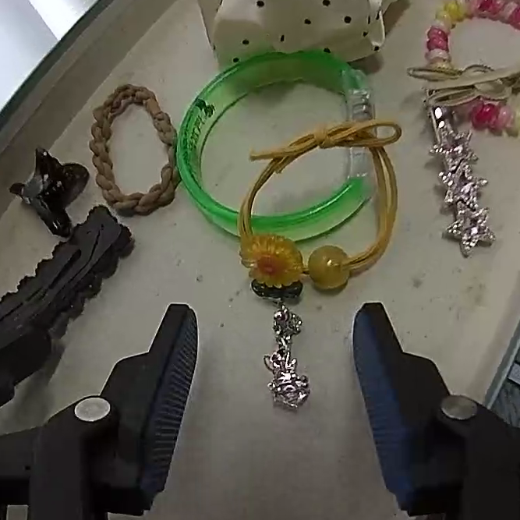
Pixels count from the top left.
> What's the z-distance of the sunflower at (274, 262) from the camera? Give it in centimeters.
14.2 centimeters.
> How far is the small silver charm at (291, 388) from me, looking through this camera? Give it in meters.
0.139 meters.
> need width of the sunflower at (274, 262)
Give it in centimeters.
1.9 centimeters.
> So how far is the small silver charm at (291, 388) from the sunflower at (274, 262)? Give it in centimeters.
4.0 centimeters.
